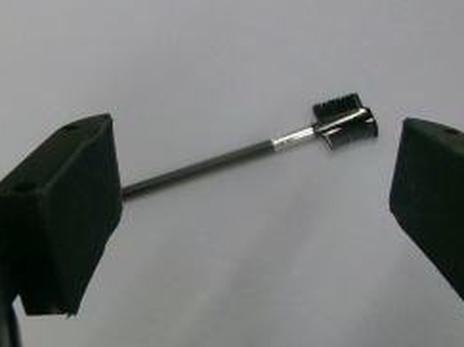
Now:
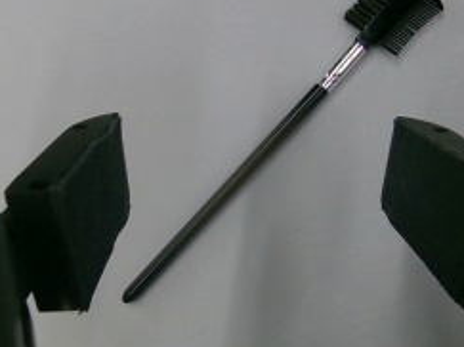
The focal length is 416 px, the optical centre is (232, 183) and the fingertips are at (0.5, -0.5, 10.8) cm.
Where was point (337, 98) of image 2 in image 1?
[279, 156]
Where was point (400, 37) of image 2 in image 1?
[339, 139]
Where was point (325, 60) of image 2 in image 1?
[289, 126]
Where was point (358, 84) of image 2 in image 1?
[299, 155]
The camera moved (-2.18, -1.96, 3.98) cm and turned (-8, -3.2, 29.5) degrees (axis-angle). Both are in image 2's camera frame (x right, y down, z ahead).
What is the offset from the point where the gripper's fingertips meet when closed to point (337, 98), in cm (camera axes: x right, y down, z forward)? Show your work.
Same point in image 1: (279, 156)
Lens distortion: small
Corrected for the turn = (279, 156) rotated by (8, 3.2, -29.5) degrees = (268, 73)
Shift in x = 268 - 337 = -69 px
Pixels from centre = 268 - 232 = 36 px
Depth = (focal length * move right - pixels from centre * move ahead) / shift = (416 * (-2.18) - 36 * 3.98) / (-69) = (-906.88 - 143.28) / (-69) = -1050.16 / (-69) = 15.2 cm
Right of the camera = (x - centre x) * depth / focal length = (337 - 232) * 15.2 / 416 = 3.8 cm
Down from the camera = (y - centre y) * depth / focal length = (98 - 183) * 15.2 / 416 = -3.1 cm
From the fingertips = (right, down, depth) - fingertips = (3.8, -3.1, 15.2) - (0.5, -0.5, 10.8) = (3.3, -2.6, 4.4) cm
Between the fingers? no
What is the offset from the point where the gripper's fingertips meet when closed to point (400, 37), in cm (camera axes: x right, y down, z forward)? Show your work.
Same point in image 1: (339, 139)
Lens distortion: small
Corrected for the turn = (339, 139) rotated by (8, 3.2, -29.5) degrees = (315, 25)
Shift in x = 315 - 400 = -85 px
Pixels from centre = 315 - 232 = 83 px
Depth = (focal length * move right - pixels from centre * move ahead) / shift = (416 * (-2.18) - 83 * 3.98) / (-85) = (-906.88 - 330.34) / (-85) = -1237.22 / (-85) = 14.6 cm
Right of the camera = (x - centre x) * depth / focal length = (400 - 232) * 14.6 / 416 = 5.9 cm
Down from the camera = (y - centre y) * depth / focal length = (37 - 183) * 14.6 / 416 = -5.1 cm
From the fingertips = (right, down, depth) - fingertips = (5.9, -5.1, 14.6) - (0.5, -0.5, 10.8) = (5.4, -4.6, 3.8) cm
Between the fingers? no
